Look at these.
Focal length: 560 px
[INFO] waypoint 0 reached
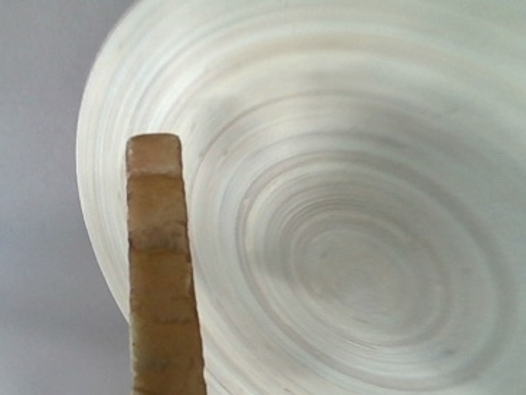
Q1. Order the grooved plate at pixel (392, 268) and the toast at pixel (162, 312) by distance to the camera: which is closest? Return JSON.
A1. {"result": "toast"}

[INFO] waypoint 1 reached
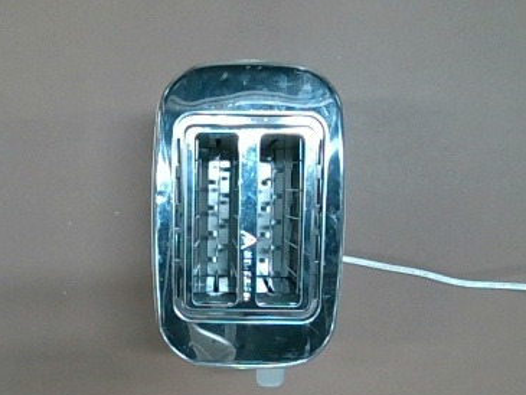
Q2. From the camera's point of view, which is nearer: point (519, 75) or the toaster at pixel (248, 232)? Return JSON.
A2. {"result": "toaster at pixel (248, 232)"}

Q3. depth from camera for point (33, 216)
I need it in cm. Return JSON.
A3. {"result_cm": 61.1}

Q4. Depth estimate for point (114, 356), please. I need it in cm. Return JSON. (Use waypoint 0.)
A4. {"result_cm": 46.2}

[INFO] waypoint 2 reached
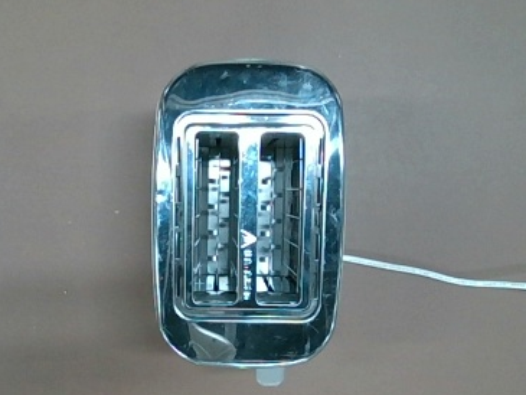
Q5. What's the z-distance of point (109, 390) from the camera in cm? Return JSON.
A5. {"result_cm": 61.9}

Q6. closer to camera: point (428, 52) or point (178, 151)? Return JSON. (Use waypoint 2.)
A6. {"result": "point (178, 151)"}

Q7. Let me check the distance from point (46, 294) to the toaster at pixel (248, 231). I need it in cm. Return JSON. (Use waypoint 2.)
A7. {"result_cm": 29.7}

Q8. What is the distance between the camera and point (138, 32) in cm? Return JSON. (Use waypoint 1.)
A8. {"result_cm": 62.0}

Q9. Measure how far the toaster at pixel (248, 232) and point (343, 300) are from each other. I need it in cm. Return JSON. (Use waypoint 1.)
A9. {"result_cm": 22.9}

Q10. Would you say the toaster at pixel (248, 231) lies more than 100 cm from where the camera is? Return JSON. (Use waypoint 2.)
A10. {"result": false}

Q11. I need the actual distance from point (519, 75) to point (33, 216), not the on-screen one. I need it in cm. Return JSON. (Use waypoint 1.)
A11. {"result_cm": 55.9}

